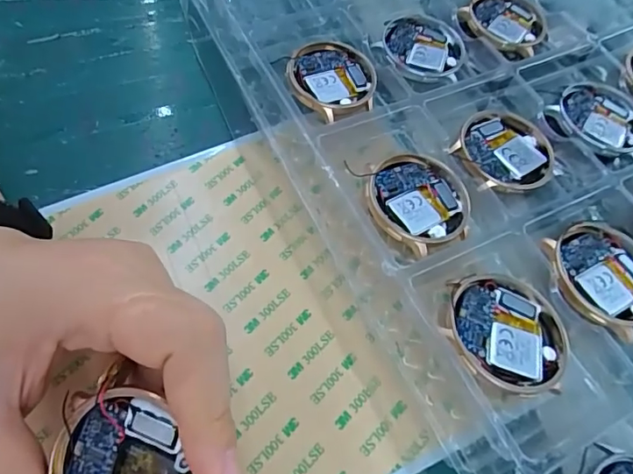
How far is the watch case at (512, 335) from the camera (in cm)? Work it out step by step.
Edges: (440, 330), (565, 330)
Real size ≈ 4.8 cm
Apparent size = 565 − 440 = 125 px
Focal length ≈ 500 px
Depth = focal length × real size ÷ apparent size = 500 × 4.8 ÷ 125 = 19.2 cm
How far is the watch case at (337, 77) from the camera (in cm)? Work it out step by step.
Edges: (287, 78), (377, 78)
Real size ≈ 4.5 cm
Apparent size = 377 − 287 = 90 px
Depth = focal length × real size ÷ apparent size = 500 × 4.5 ÷ 90 = 25.0 cm
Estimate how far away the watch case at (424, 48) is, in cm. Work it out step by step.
Edges: (372, 47), (464, 47)
Real size ≈ 5.0 cm
Apparent size = 464 − 372 = 92 px
Depth = focal length × real size ÷ apparent size = 500 × 5.0 ÷ 92 = 27.2 cm
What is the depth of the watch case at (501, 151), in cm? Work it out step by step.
Edges: (448, 151), (553, 151)
Real size ≈ 5.0 cm
Apparent size = 553 − 448 = 105 px
Depth = focal length × real size ÷ apparent size = 500 × 5.0 ÷ 105 = 23.8 cm
